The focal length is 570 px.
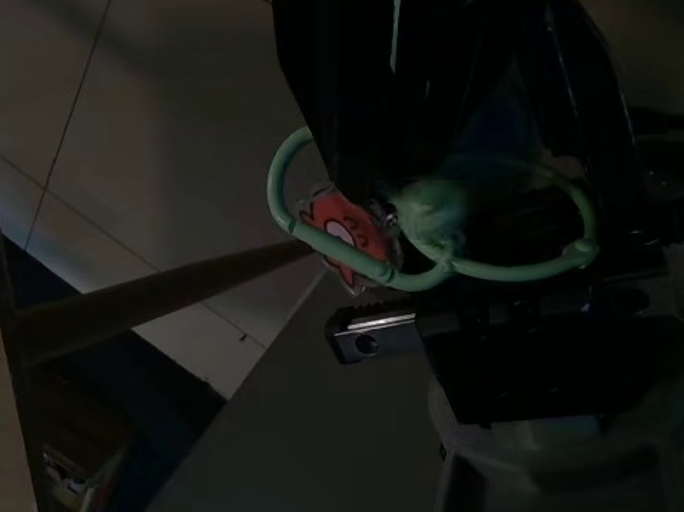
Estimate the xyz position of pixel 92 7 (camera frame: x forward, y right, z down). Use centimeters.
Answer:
(97.3, -43.4, -43.2)

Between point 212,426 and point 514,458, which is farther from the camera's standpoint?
point 212,426

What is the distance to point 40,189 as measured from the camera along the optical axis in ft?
3.887

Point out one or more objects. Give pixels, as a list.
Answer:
- keys (365, 228)

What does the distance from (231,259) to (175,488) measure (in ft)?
1.034

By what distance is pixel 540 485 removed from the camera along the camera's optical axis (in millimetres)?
138

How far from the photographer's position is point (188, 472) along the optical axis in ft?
1.766

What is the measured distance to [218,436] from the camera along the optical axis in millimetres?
587

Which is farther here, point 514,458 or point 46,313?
point 46,313

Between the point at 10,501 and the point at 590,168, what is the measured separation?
39.2cm

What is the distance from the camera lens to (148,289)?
1.975ft

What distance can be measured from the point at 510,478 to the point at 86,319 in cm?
47.6

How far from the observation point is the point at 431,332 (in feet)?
0.418

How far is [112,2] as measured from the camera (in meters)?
0.960

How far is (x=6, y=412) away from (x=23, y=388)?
2.0cm

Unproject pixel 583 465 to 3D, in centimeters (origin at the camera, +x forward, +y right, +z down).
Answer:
(13.4, 5.7, 4.9)

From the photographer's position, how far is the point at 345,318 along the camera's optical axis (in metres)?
0.153
